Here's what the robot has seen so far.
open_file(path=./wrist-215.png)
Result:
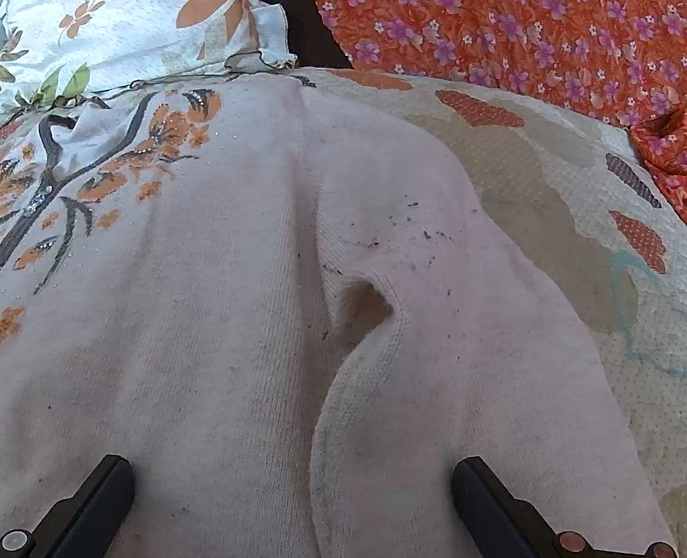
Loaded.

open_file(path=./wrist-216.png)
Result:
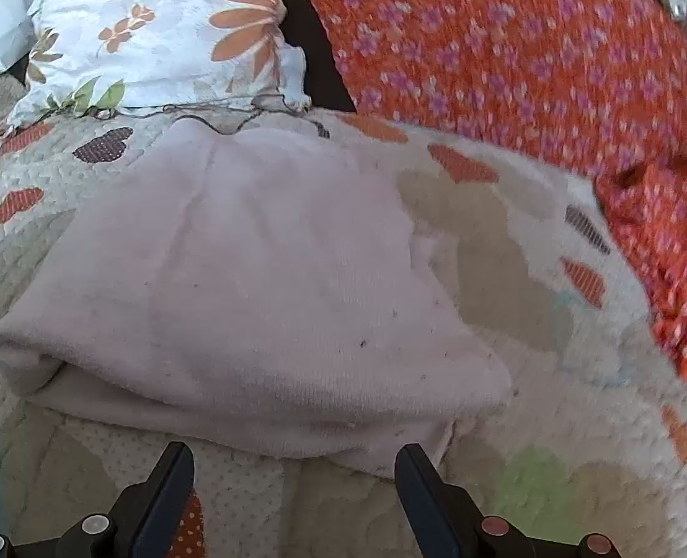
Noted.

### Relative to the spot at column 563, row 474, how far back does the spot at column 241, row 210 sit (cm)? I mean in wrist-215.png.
5.7

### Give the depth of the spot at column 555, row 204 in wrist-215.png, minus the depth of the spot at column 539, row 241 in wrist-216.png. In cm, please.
-11.2

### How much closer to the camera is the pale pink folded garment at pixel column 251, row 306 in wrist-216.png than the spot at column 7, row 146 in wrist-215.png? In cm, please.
14.3

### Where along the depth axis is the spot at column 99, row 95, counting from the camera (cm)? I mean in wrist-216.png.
38.1

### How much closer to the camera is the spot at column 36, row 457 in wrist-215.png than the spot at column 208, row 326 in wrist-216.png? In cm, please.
4.9

